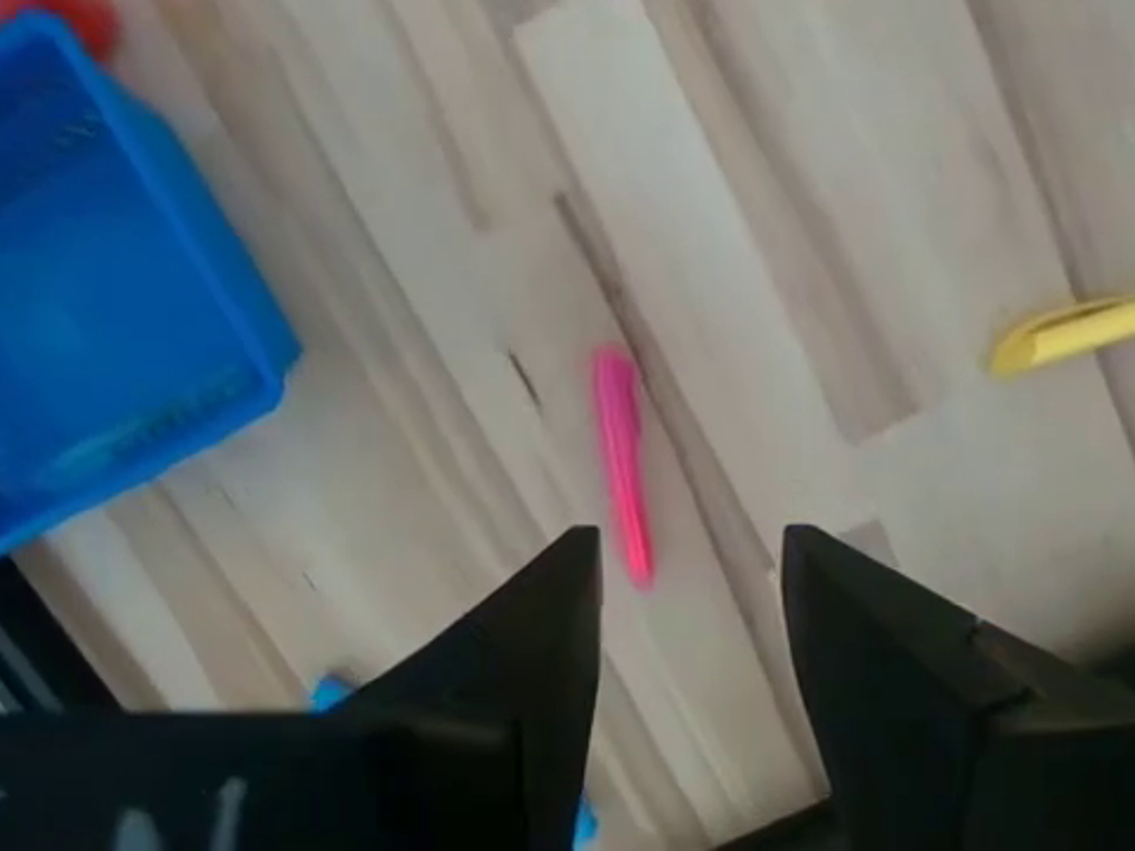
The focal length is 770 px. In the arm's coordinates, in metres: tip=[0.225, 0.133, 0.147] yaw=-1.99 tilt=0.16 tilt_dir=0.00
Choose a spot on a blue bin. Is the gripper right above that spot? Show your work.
Blue bin: pixel (83, 346)
Where the gripper would land: (689, 392)
Error right in the picture ≈ -0.211 m
Error up in the picture ≈ 0.017 m
Picture right, in the arm's axes = (cos(yaw), sin(yaw)) = (cos(-1.99), sin(-1.99)) = (-0.407, -0.913)
Picture up, in the arm's axes = (-sin(yaw), cos(yaw)) = (0.913, -0.407)
Move = error right × picture right + error up × picture up = -0.211 × (-0.407, -0.913) + 0.017 × (0.913, -0.407) = (0.101, 0.186) m
Target = tip + move = (0.225, 0.133) + (0.101, 0.186) = (0.326, 0.319) m
Length of the move = √(0.101² + 0.186²) = 0.212 m
Lined up (within 0.02 m)? 0.212 ≥ 0.02, so no
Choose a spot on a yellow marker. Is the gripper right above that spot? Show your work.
Yellow marker: pixel (1098, 322)
Where the gripper would land: (689, 392)
Error right in the picture ≈ 0.139 m
Error up in the picture ≈ 0.026 m
Picture right, in the arm's axes = (cos(yaw), sin(yaw)) = (cos(-1.99), sin(-1.99)) = (-0.407, -0.913)
Picture up, in the arm's axes = (-sin(yaw), cos(yaw)) = (0.913, -0.407)
Move = error right × picture right + error up × picture up = 0.139 × (-0.407, -0.913) + 0.026 × (0.913, -0.407) = (-0.033, -0.137) m
Target = tip + move = (0.225, 0.133) + (-0.033, -0.137) = (0.192, -0.004) m
Length of the move = √((-0.033)² + (-0.137)²) = 0.141 m
Lined up (within 0.02 m)? 0.141 ≥ 0.02, so no
